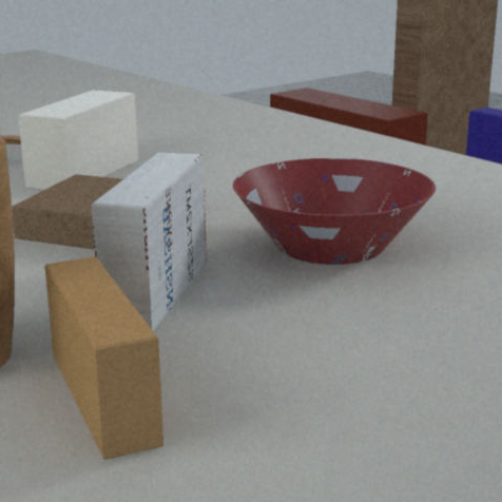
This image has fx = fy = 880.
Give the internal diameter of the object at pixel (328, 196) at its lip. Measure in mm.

109

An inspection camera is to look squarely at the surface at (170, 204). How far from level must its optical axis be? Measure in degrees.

0

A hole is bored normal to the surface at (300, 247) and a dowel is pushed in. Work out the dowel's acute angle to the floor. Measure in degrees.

35

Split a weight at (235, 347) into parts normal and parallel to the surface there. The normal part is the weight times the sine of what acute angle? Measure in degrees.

90

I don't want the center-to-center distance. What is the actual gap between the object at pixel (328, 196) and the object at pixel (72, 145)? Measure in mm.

147

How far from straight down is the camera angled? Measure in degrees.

69

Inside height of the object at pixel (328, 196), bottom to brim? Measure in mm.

34

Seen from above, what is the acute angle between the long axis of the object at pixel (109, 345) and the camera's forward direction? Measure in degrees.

24

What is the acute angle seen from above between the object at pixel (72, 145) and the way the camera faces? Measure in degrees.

24

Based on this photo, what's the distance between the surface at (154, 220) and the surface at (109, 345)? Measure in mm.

109

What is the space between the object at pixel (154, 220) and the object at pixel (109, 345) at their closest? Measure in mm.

19

